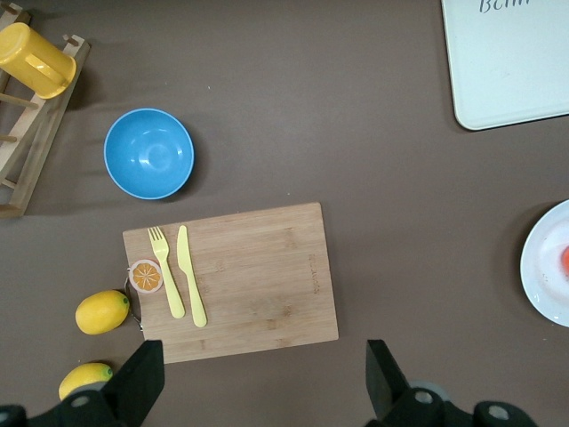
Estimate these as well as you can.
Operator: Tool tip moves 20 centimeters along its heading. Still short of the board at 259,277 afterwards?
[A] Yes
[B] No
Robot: [A] Yes
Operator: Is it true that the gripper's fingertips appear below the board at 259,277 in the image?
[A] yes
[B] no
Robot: [A] yes
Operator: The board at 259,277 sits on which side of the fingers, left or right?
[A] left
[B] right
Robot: [A] left
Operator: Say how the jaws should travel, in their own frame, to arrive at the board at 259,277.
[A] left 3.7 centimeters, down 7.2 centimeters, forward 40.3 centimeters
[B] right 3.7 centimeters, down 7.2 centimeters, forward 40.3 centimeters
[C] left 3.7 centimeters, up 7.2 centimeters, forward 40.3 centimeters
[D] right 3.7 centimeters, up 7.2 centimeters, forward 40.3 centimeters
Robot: [A] left 3.7 centimeters, down 7.2 centimeters, forward 40.3 centimeters
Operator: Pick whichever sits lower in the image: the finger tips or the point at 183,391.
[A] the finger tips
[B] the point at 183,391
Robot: [B] the point at 183,391
